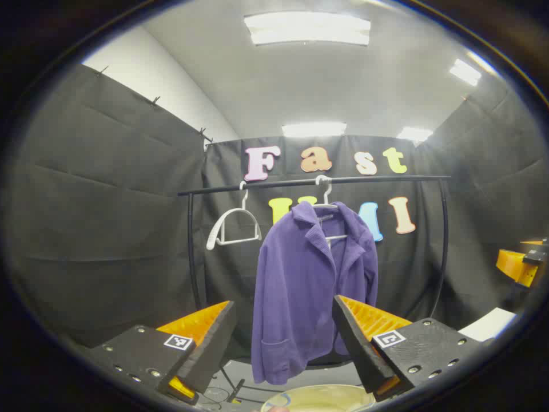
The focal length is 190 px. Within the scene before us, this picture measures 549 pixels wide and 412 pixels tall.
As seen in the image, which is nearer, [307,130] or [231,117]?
[231,117]

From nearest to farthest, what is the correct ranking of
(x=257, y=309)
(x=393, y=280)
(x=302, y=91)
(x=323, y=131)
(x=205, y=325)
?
(x=205, y=325) → (x=257, y=309) → (x=393, y=280) → (x=302, y=91) → (x=323, y=131)

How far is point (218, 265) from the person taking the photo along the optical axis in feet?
3.76

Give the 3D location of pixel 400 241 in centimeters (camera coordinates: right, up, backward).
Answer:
(89.7, -28.6, -105.6)

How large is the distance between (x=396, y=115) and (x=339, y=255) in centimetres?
327.5

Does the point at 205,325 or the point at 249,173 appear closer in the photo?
the point at 205,325

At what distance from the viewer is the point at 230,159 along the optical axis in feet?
4.70

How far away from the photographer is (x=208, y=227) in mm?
1248

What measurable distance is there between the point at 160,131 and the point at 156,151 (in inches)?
7.13

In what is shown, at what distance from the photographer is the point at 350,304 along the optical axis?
12.2 cm

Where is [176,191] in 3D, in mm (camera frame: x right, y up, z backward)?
(-661, 113, -1105)

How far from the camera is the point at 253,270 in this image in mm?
1121

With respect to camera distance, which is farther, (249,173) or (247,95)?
(247,95)

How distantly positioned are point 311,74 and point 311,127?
141.0 centimetres

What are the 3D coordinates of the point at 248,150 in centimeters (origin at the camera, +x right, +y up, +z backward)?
(-21.6, 51.8, -144.0)

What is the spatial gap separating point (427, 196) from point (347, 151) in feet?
2.54

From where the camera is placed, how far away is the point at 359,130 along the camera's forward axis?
302.9cm

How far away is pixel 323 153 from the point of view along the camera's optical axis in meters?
1.39

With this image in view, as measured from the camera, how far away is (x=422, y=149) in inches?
43.47

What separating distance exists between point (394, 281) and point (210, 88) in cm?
307.6

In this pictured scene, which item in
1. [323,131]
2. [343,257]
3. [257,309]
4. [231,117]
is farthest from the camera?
[323,131]

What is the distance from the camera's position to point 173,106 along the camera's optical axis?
129.7 centimetres

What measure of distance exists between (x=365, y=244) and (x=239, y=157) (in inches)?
49.02
